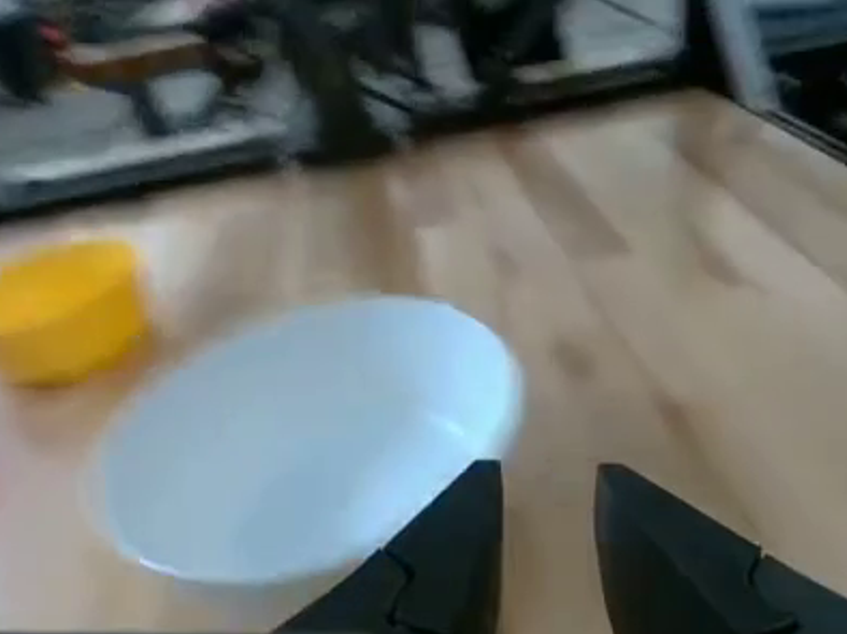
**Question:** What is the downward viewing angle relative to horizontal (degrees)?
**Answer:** 30 degrees.

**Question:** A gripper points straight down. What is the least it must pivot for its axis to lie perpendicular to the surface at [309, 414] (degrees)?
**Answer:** 66 degrees.

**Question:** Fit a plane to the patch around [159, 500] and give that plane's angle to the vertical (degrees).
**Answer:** 19 degrees.

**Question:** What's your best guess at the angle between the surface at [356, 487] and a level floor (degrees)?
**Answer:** 4 degrees.

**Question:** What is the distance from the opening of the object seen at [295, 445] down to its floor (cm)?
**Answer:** 5.7 cm.

